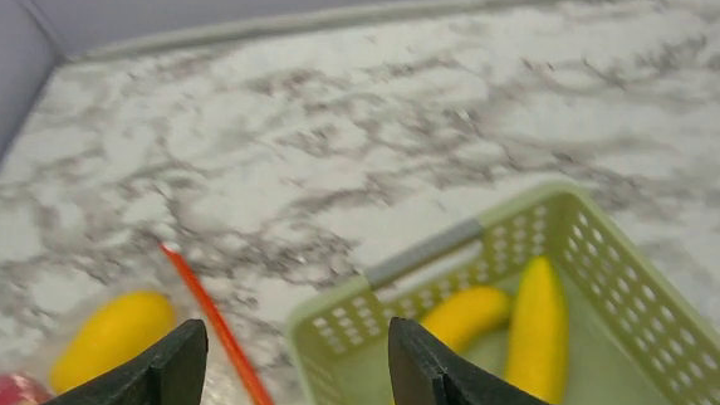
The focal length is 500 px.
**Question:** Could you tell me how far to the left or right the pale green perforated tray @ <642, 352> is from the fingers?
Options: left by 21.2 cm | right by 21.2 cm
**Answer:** right by 21.2 cm

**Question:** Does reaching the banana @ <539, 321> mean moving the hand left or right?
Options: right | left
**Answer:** right

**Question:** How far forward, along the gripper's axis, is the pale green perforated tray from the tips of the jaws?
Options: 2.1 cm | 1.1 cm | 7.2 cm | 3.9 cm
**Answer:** 7.2 cm

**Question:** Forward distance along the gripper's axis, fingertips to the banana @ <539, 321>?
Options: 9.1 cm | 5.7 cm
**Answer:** 9.1 cm

